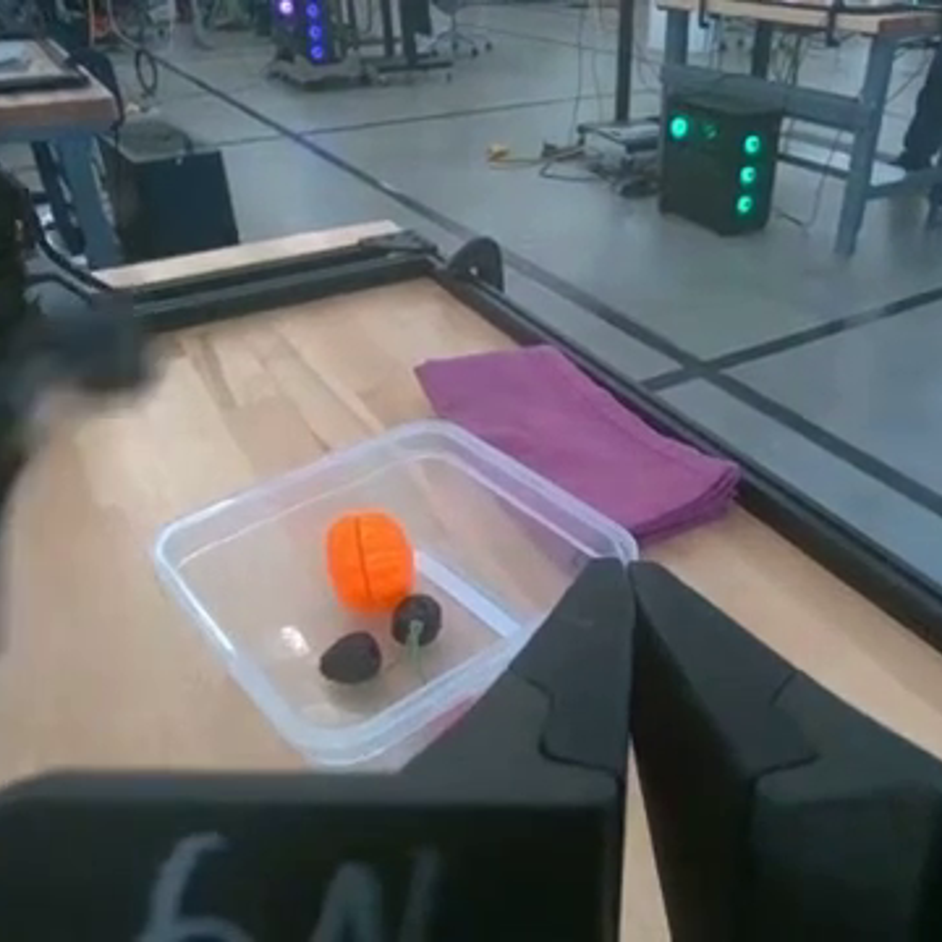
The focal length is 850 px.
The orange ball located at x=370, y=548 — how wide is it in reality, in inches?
1.6 inches.
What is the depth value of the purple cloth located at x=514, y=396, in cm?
60.0 centimeters.
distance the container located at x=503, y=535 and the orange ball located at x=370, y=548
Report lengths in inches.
3.5 inches.
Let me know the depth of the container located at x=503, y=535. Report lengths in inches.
18.8 inches.
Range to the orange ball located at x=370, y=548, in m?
0.415 meters.
